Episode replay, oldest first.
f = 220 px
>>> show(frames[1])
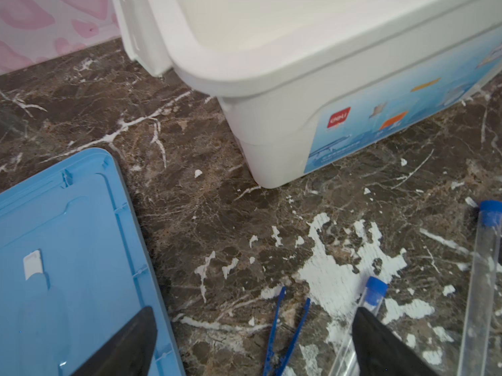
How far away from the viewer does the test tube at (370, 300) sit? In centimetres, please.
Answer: Somewhere near 19.0 cm.
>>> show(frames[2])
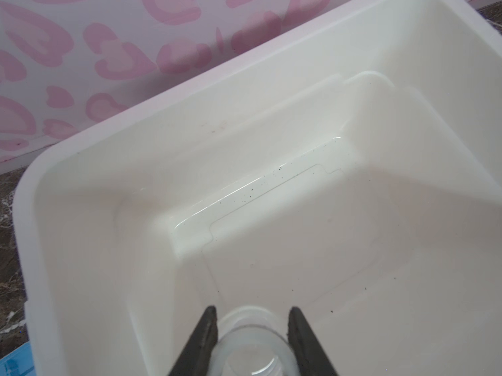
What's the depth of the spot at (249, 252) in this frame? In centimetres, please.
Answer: Roughly 28.3 cm from the viewpoint.
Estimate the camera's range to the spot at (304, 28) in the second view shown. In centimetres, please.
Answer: Estimated at 16.1 cm.
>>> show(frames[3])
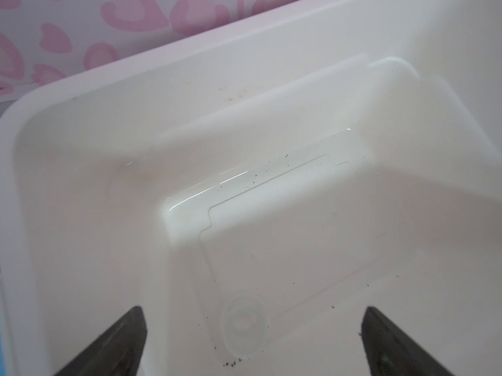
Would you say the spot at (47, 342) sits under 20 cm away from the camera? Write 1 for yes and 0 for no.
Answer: 1
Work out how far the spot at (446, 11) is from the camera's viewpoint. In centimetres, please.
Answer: It's 18.0 cm away.
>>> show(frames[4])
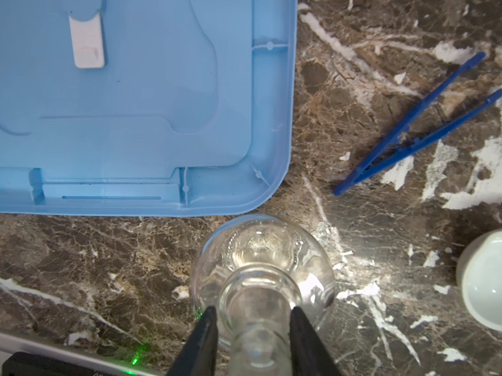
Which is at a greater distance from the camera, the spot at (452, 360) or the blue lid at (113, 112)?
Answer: The spot at (452, 360) is farther.
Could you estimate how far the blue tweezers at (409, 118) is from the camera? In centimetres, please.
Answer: About 13.3 cm from the camera.
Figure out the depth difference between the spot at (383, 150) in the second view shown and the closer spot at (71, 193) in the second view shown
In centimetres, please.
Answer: 11.5 cm, approximately.
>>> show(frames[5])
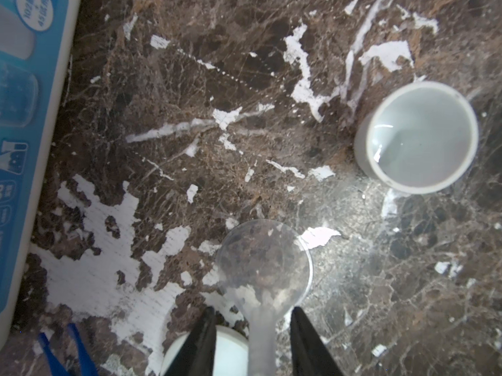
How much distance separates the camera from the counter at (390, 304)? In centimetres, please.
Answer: The camera is 14.2 cm from the counter at (390, 304).
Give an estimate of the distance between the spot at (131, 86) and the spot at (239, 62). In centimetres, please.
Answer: 6.7 cm or so.
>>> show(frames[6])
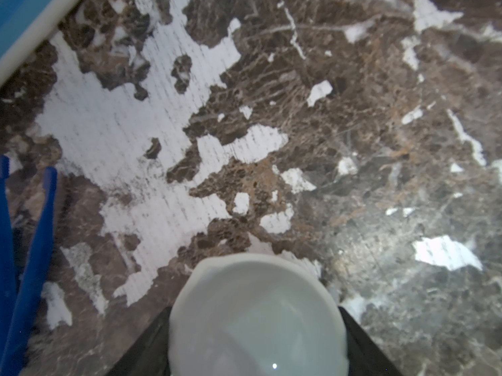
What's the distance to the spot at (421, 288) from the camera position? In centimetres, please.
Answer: The depth is 9.5 cm.
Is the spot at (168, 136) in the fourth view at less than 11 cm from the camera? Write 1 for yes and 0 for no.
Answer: 0
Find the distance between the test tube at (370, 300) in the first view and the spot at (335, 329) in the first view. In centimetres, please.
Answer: 3.8 cm or so.
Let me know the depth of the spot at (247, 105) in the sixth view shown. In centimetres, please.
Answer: That's 9.6 cm.
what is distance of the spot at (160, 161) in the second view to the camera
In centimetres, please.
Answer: 18.3 cm or so.
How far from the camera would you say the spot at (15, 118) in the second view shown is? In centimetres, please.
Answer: About 30.4 cm.
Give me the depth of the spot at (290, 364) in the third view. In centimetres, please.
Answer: The spot at (290, 364) in the third view sits about 23.6 cm away.
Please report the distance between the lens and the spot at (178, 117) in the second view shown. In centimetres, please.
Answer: Roughly 15.7 cm.
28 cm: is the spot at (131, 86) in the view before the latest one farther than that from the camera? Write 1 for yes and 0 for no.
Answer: 0
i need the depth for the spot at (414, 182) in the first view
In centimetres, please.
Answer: Somewhere near 23.3 cm.
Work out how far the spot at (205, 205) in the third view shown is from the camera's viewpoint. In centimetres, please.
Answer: That's 27.3 cm.
